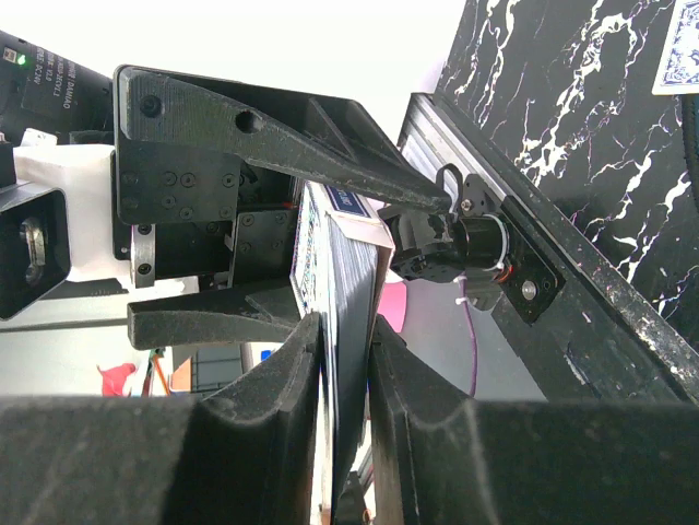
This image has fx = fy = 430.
[INFO] the card z distance from camera (cm): 29.7
[INFO] the card offset left or right (cm; count right as positive): +23.2
